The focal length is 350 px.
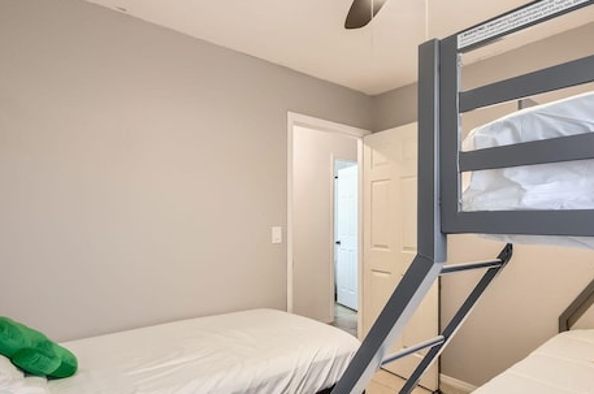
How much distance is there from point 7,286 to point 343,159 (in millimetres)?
3450

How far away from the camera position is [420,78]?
0.86 m

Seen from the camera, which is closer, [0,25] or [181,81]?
[0,25]

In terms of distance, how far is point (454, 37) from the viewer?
0.80 meters

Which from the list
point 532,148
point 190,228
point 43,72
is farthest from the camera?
point 190,228

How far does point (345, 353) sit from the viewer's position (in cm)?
184

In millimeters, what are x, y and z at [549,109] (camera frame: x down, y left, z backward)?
(-177, -513, -666)

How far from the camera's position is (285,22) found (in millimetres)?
2205

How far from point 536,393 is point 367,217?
2097mm

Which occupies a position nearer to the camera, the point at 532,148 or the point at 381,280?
the point at 532,148

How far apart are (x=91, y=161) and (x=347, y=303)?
160 inches

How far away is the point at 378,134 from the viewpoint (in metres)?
3.15

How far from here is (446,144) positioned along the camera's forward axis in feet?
2.60

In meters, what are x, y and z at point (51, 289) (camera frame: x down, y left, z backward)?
(0.48, 1.25, -1.98)

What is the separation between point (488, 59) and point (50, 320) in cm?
319

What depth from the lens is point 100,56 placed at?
218 cm

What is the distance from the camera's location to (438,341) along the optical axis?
51.0 inches

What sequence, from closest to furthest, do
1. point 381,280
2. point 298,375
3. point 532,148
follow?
point 532,148 → point 298,375 → point 381,280

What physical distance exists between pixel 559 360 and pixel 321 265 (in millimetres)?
2958

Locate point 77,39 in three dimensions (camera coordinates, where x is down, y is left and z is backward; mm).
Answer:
(-851, 1172, -2108)

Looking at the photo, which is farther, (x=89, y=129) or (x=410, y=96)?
(x=410, y=96)

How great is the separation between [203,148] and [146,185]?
1.43 feet

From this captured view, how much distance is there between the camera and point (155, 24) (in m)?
2.34
